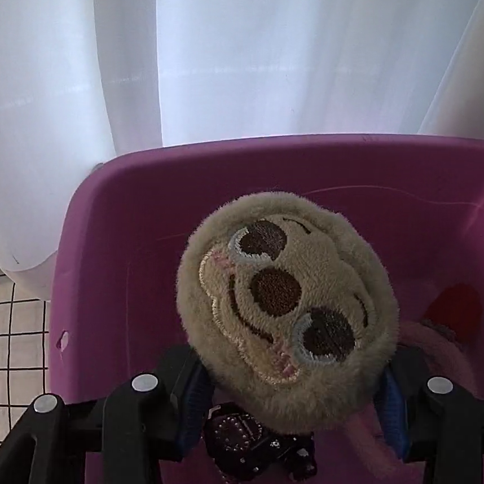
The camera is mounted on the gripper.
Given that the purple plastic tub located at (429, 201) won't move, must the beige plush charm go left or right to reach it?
right
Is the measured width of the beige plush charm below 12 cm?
Yes.
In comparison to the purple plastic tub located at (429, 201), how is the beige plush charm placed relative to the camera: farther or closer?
closer
